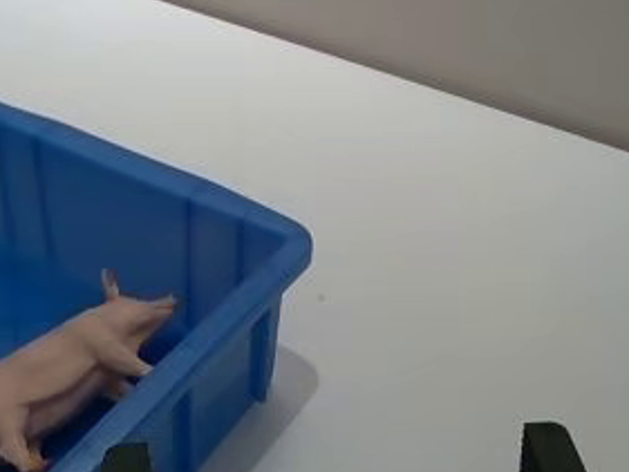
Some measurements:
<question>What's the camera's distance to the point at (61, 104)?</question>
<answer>50.7 cm</answer>
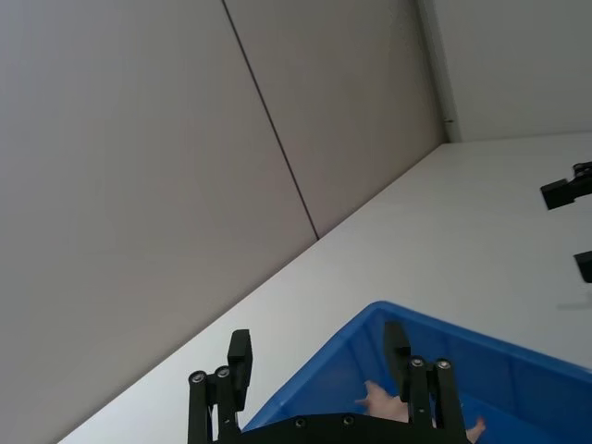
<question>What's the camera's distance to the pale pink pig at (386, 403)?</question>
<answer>27.6 cm</answer>
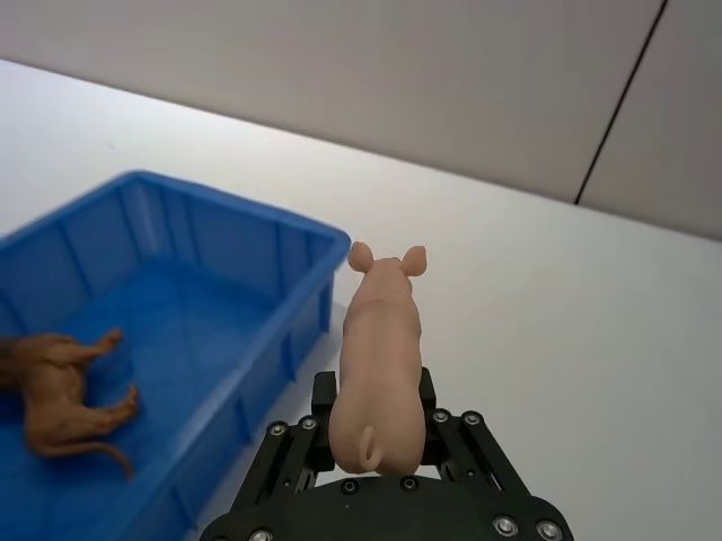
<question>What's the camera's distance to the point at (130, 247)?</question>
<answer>33.0 cm</answer>
